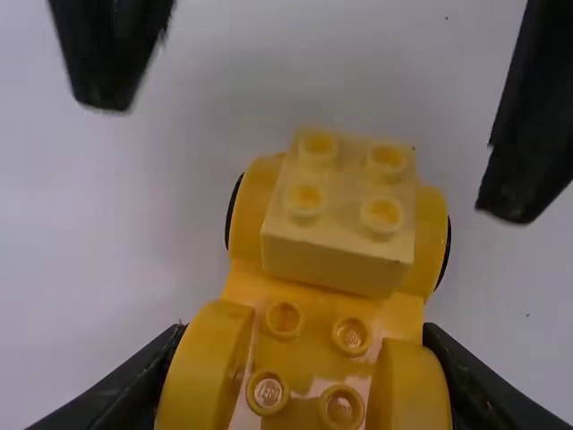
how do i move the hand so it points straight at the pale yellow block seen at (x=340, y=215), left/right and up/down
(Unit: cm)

0.9 right / 4.1 up

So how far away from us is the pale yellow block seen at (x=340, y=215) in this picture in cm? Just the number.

7.4

